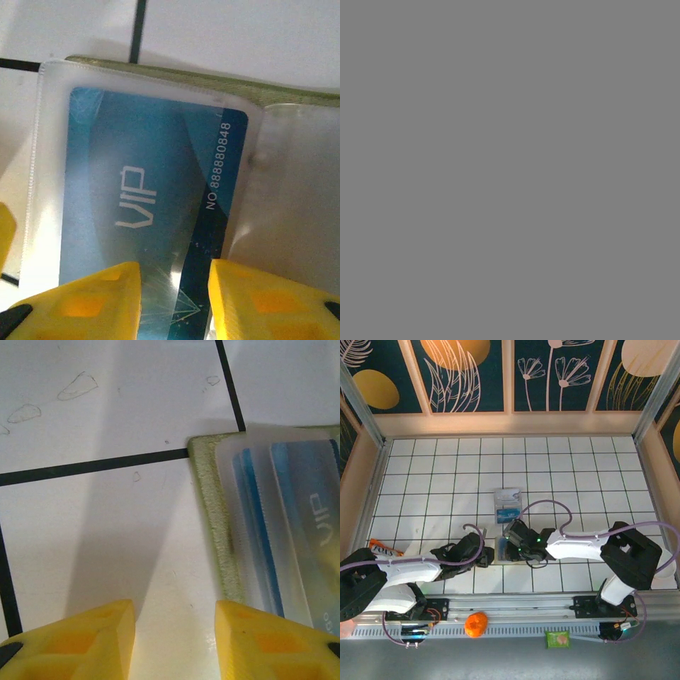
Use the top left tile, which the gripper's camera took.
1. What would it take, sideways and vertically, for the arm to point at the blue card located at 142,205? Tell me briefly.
I'd say 1.1 centimetres to the left and 2.2 centimetres up.
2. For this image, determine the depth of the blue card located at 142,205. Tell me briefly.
Approximately 9.2 centimetres.
